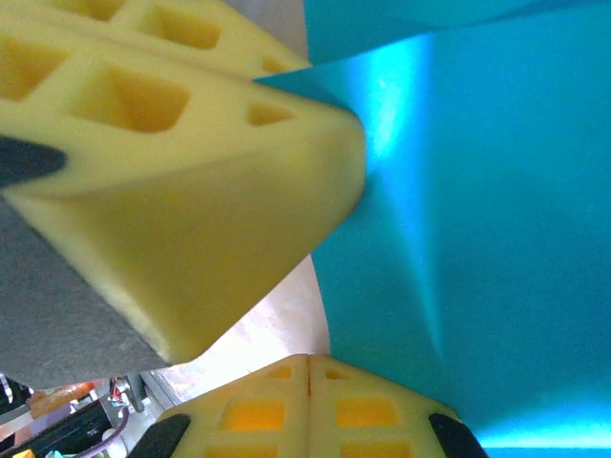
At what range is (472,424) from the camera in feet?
0.21

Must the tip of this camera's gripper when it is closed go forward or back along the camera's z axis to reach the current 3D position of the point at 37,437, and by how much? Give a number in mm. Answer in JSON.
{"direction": "forward", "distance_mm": 515}

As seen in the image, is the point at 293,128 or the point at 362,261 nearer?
the point at 293,128

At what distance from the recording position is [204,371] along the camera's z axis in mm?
166

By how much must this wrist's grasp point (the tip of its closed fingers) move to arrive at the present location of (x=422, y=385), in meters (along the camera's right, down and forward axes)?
(0.021, -0.007, -0.024)

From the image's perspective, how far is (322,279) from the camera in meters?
0.08

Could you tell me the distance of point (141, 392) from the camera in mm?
303

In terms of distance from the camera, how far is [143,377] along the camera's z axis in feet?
0.95

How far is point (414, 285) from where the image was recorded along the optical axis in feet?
0.20

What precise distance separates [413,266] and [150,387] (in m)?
0.28

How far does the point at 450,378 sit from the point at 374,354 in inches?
0.65

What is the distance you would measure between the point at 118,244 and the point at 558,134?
4.7 cm

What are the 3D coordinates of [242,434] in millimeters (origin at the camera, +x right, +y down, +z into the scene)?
(-10, 32, 59)

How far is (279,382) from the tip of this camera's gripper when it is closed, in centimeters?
1.9

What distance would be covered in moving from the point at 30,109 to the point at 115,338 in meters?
0.03

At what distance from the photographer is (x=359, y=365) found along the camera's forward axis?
0.08 meters

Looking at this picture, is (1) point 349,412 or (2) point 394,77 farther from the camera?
(1) point 349,412

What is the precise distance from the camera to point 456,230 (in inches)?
2.10

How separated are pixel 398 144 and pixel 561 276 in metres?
0.03

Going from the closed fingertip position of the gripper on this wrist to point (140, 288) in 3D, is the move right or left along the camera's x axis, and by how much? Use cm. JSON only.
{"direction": "left", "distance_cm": 1.8}

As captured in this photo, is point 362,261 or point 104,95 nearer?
point 104,95

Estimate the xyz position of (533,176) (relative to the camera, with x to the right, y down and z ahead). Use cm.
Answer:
(2.7, -0.7, 4.4)

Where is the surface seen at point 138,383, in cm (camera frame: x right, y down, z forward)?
(-13.3, 12.0, 29.7)

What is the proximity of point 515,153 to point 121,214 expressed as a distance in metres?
0.04

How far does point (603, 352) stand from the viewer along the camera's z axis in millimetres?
45
